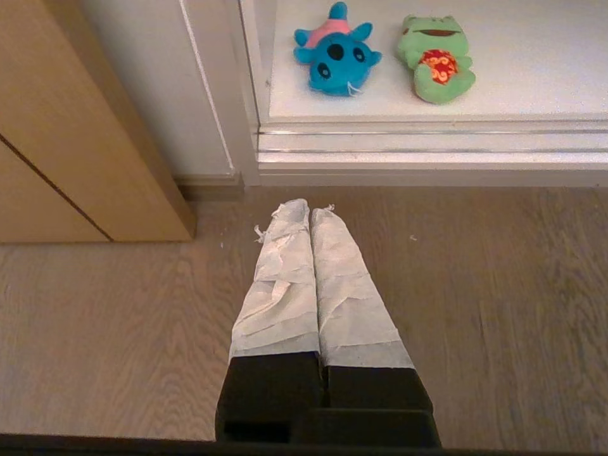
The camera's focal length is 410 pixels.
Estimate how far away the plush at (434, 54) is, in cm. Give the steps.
Physical span ≈ 11.7 cm
Opposite edges: (409, 67), (466, 40)
Apparent span = √((466 − 409)² + (67 − 40)²) = 63 px
Distance from the camera = focal length × physical span / apparent span = 410 × 11.7 / 63 = 76.1 cm
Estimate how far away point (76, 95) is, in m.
0.44
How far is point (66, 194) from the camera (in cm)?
63.3
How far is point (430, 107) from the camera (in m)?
0.81
